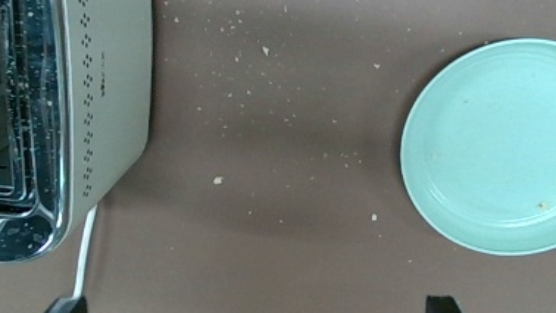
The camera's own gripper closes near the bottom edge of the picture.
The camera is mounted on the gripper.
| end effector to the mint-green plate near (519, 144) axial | 33.8 cm |
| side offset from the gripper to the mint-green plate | right by 20.9 cm |
